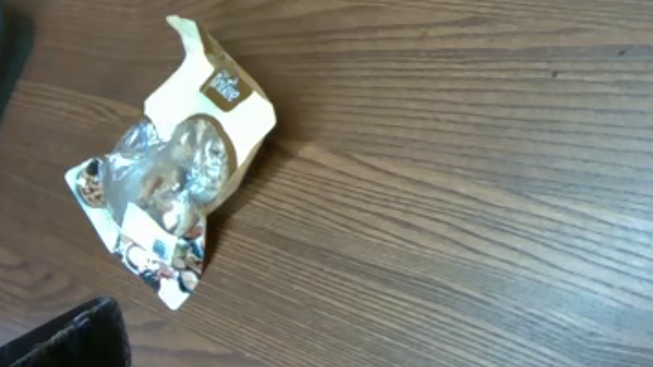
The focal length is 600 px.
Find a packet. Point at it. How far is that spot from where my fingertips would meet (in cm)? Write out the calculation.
Where the fingertips would meet: pixel (410, 331), depth ≈ 9.5 cm
Packet: pixel (148, 189), depth ≈ 46.7 cm
Forward = object depth - fingertip depth = 46.7 - 9.5 = 37.2 cm
Right of the fingertips ≈ -20.6 cm
Down from the fingertips ≈ 2.6 cm
Total distance = sqrt(forward^2 + right^2 + down^2) = sqrt(37.2^2 + (-20.6)^2 + 2.6^2) = 42.6 cm
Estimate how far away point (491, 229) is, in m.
0.397
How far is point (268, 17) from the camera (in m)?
0.525
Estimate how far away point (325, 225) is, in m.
0.445
